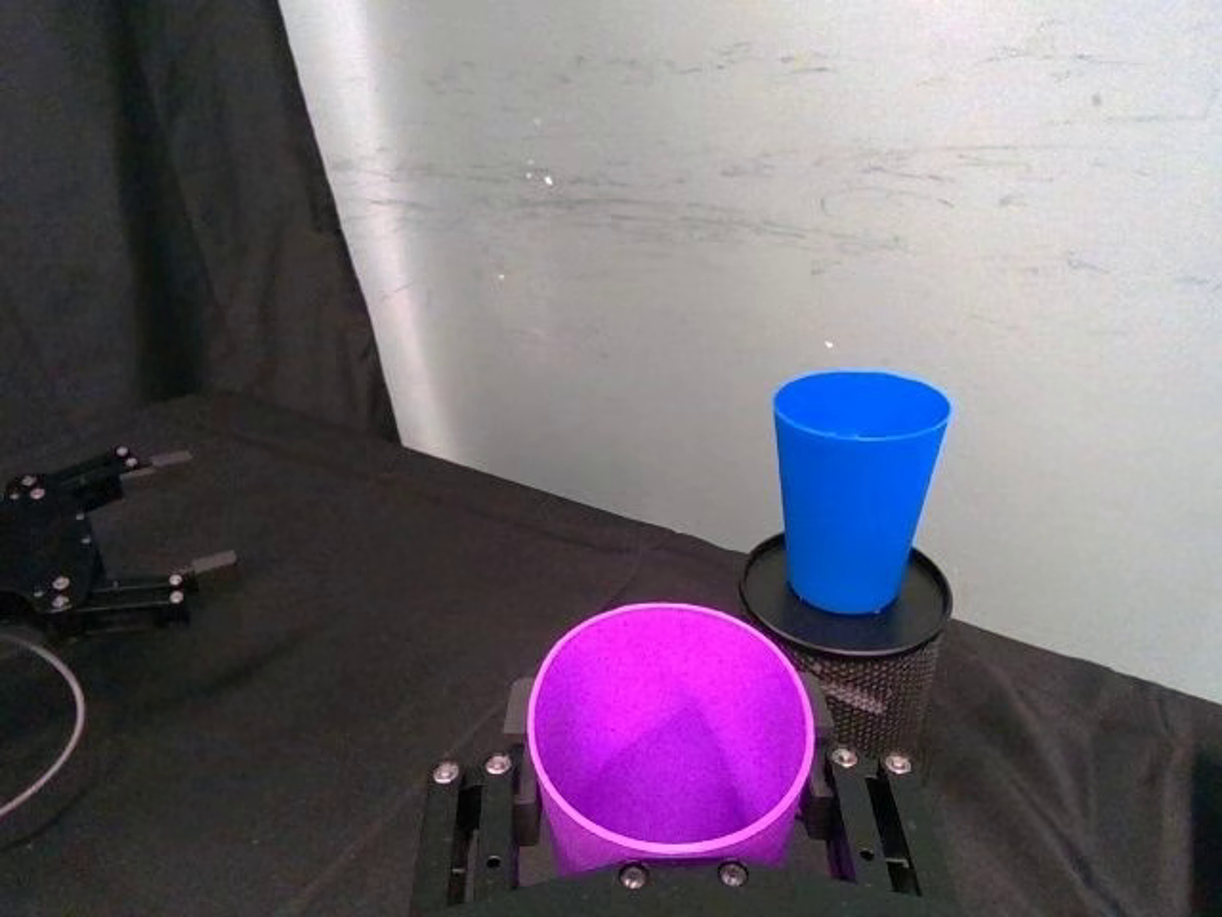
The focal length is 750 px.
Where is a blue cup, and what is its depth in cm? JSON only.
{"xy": [833, 482], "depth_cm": 26.2}
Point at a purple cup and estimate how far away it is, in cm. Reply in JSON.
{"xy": [669, 717], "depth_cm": 16.7}
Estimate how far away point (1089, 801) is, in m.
0.319
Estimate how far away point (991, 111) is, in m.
0.553
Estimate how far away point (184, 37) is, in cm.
75.0
